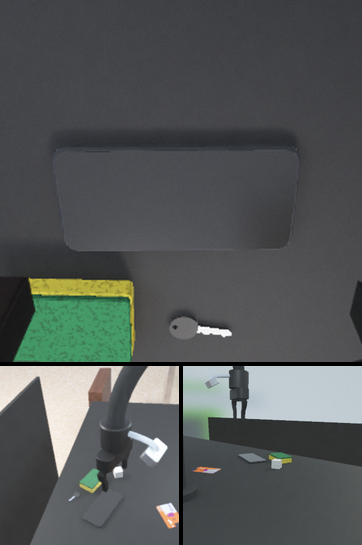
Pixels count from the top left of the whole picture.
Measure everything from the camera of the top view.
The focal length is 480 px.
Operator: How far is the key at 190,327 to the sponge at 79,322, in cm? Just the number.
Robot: 8.4
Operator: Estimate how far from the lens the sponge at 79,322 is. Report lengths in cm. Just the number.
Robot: 32.5
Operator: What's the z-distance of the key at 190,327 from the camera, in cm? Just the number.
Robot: 35.3
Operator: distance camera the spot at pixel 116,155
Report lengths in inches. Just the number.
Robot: 11.5
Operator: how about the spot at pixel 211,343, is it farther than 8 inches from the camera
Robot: Yep
